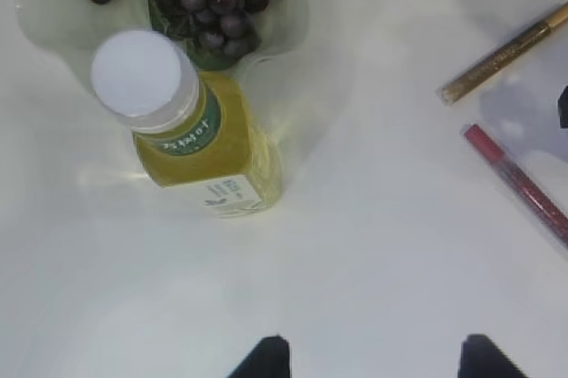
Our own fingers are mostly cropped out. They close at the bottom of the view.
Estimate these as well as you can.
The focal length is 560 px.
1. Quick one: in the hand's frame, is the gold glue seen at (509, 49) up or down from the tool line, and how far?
up by 4.2 cm
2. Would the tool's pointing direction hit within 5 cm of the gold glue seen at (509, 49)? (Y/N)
N
